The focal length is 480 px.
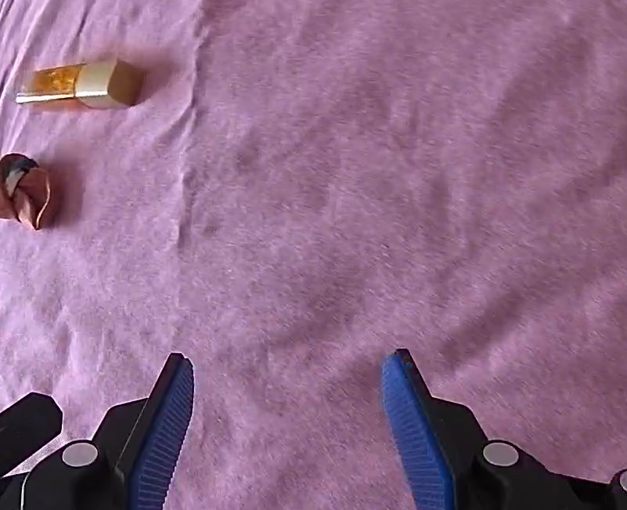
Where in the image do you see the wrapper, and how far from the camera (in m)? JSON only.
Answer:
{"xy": [11, 190], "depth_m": 0.315}

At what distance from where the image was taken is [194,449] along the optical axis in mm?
248

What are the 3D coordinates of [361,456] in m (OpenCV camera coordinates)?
(0.023, 0.095, 0.213)

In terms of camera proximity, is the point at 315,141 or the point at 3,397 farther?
the point at 3,397

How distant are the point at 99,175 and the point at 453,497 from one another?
30.0 cm

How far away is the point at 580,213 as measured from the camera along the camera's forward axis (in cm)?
19.0

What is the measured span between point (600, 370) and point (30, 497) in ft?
0.68

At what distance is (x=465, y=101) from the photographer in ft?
0.70

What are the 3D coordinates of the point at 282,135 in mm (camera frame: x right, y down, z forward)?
(-16, -63, 247)

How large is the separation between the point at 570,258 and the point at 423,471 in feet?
0.47

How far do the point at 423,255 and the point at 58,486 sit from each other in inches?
7.03

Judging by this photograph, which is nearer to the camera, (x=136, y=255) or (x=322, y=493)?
(x=322, y=493)

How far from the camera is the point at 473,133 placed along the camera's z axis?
8.29 inches

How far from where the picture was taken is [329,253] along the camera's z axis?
9.09 inches

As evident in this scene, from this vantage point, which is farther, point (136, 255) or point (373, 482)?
point (136, 255)

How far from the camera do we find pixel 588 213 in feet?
0.62

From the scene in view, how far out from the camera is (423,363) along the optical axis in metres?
0.21

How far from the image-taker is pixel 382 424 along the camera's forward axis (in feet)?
0.69

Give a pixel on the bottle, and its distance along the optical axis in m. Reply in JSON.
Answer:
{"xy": [79, 84], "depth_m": 0.291}
